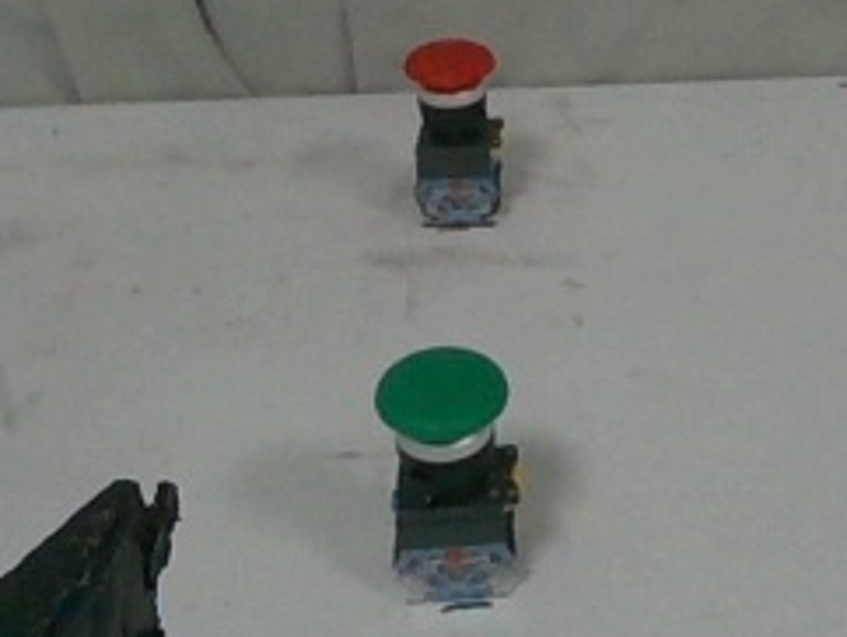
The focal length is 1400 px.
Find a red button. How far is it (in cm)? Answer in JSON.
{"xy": [446, 68], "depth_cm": 58.3}
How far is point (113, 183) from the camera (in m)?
0.648
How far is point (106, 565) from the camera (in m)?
0.091
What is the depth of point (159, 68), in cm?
70.1
